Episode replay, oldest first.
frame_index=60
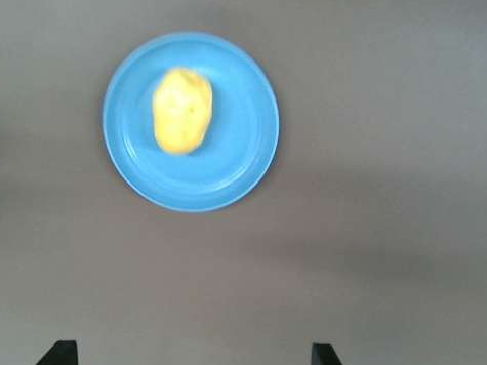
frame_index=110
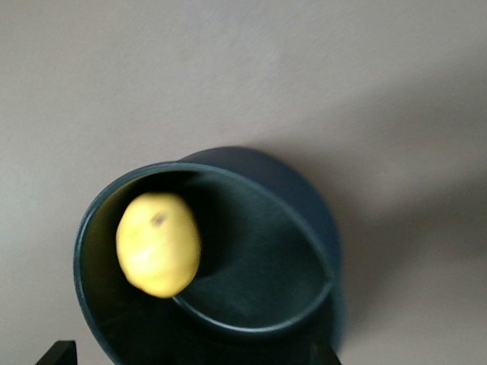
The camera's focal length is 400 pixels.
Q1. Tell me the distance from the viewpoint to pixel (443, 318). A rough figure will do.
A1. 280 mm

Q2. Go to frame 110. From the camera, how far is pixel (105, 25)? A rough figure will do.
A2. 295 mm

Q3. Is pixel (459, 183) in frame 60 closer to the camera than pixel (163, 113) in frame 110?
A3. no

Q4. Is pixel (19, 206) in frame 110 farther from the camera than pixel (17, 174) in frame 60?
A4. no

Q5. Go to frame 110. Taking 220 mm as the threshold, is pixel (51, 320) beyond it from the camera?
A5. yes

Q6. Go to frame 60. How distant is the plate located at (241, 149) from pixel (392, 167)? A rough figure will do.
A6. 191 mm

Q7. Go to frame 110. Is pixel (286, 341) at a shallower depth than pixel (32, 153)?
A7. yes

